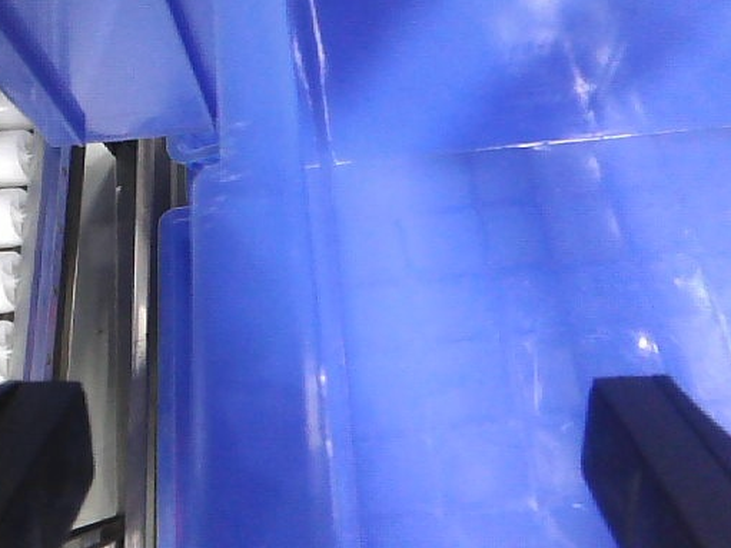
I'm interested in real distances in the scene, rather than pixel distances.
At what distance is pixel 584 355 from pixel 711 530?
0.23 meters

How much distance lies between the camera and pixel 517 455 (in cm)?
28.8

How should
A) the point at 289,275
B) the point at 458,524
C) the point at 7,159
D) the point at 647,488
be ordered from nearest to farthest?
the point at 647,488
the point at 289,275
the point at 458,524
the point at 7,159

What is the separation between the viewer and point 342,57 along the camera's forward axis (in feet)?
0.89

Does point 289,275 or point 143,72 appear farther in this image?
point 143,72

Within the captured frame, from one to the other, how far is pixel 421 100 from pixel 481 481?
154 mm

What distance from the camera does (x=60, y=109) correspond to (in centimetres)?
34.0

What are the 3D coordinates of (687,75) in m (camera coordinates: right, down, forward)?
(0.135, -0.084, 0.302)

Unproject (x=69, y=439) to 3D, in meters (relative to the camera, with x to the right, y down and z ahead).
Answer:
(-0.045, 0.025, 0.107)

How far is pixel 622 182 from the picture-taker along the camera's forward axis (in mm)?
336

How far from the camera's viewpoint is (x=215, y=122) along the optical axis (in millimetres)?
329

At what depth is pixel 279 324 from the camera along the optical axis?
0.435 ft

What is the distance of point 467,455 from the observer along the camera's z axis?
0.944 feet

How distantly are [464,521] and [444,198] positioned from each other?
13.7 cm

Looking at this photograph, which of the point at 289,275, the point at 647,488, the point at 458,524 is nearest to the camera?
the point at 647,488

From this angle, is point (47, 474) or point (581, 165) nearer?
point (47, 474)

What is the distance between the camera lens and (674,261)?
0.32 metres

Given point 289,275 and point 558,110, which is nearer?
point 289,275

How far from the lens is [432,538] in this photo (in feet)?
0.92

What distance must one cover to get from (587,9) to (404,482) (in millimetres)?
190

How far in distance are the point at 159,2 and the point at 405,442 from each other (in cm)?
20.3

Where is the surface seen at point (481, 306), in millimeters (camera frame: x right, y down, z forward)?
(50, 14, 310)

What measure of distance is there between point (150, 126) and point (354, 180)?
110mm
